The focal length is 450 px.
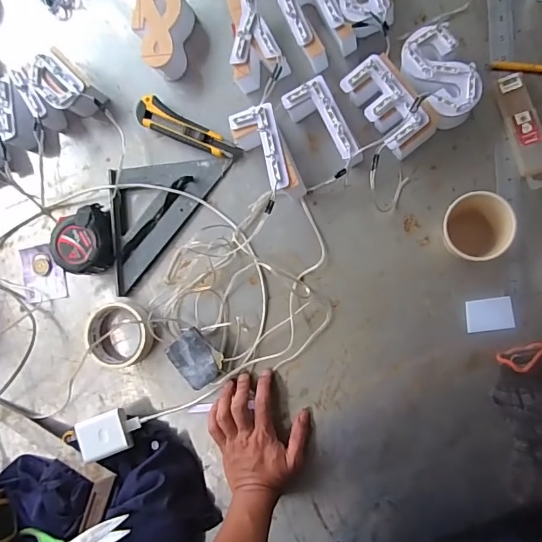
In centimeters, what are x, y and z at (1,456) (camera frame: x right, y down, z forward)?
(-40.5, 28.4, 72.2)

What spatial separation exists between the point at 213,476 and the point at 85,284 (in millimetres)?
329

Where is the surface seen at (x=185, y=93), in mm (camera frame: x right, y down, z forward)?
(-118, -251, 662)

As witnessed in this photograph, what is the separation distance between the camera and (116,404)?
0.662 meters

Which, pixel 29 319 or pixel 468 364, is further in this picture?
pixel 29 319

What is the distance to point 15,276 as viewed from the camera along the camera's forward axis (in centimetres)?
71.5

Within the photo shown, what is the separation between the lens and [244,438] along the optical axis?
568 mm

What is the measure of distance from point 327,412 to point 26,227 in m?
0.527

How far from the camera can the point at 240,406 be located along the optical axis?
22.50 inches

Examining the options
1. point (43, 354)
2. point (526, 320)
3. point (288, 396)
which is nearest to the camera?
point (526, 320)

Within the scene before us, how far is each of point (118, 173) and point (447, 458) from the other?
57.7 cm

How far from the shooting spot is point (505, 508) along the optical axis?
50.4 cm

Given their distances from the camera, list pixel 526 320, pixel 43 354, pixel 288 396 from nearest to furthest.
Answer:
pixel 526 320 < pixel 288 396 < pixel 43 354

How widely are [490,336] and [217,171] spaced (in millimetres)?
421

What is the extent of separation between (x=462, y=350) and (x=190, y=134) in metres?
0.458

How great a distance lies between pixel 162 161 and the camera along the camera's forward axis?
686mm

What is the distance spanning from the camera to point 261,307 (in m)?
0.613

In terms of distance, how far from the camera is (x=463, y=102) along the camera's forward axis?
51.3cm

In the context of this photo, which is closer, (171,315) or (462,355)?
(462,355)

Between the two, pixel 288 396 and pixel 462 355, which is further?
pixel 288 396

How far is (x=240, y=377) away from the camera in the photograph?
60.3 cm

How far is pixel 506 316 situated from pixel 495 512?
23.8 centimetres

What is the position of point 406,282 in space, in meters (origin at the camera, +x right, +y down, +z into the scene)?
(0.173, 0.015, 0.557)
